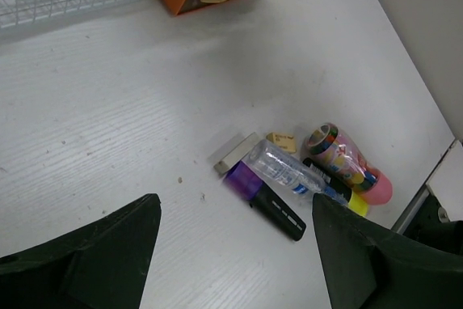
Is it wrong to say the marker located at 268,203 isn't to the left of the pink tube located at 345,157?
yes

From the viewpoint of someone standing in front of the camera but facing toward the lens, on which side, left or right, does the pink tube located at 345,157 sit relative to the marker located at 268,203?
left

